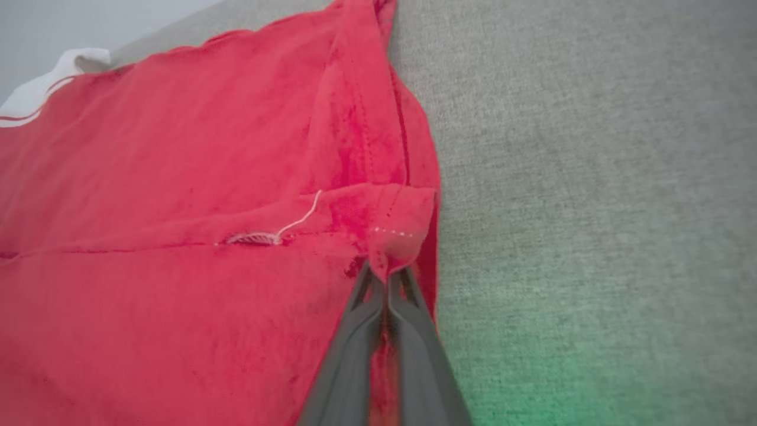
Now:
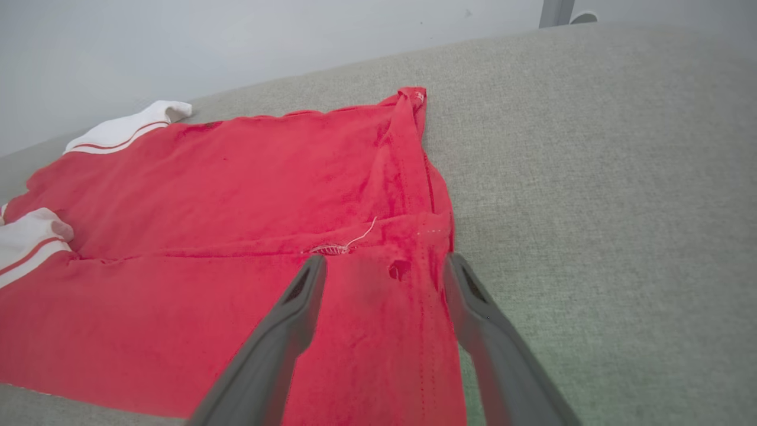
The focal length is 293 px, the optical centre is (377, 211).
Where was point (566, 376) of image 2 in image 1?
[621, 413]
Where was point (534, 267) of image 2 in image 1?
[569, 238]
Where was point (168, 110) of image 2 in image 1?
[78, 60]
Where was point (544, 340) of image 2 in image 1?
[585, 356]
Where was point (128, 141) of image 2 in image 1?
[41, 106]
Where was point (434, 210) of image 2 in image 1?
[409, 162]
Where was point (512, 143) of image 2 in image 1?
[528, 43]
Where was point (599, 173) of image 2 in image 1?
[668, 78]
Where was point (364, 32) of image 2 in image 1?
out of view
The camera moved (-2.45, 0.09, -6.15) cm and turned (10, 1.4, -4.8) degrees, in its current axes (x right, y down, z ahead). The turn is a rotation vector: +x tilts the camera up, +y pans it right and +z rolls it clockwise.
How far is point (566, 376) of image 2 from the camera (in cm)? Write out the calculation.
Match in image 1: (621, 413)
Lens distortion: too large to triangulate
Depth ~ 13.1 cm
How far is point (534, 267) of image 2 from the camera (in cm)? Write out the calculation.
Match in image 1: (569, 238)
Lens distortion: small
With the camera's turn undone = (569, 238) rotated by (-10, -1.4, 4.8) degrees = (561, 306)
Disparity in y = 306 - 267 = 39 px
Pixels from centre = 306 - 211 = 95 px
Depth = (focal length * move down - pixels from centre * move ahead) / disparity = (293 * 0.09 - 95 * (-6.15)) / 39 = (26.37 - (-584.25)) / 39 = 610.62 / 39 = 15.7 cm
